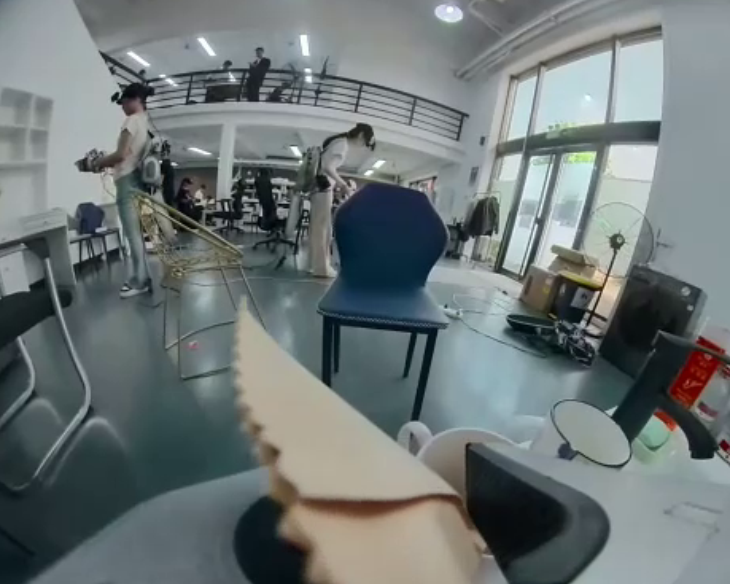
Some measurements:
### Determine whether the spot at pixel [538, 276] is positioned farther from the camera than the spot at pixel [365, 169].
No

### What's the distance from my viewpoint to the spot at pixel [267, 137]?
18.7 ft

### Which is closest to the camera between the spot at pixel [504, 207] and the spot at pixel [511, 295]?
The spot at pixel [511, 295]

### Estimate the camera's range to the spot at pixel [315, 336].
4.5 ft

### Could you work out the distance between the spot at pixel [511, 295] and the spot at pixel [365, 169]?
18.3 ft

### From the camera's point of view, is the spot at pixel [345, 174] more than 10 ft away?
Yes

### Find the real distance, not the image one, between the spot at pixel [345, 174] and the spot at pixel [538, 276].
19.9 ft

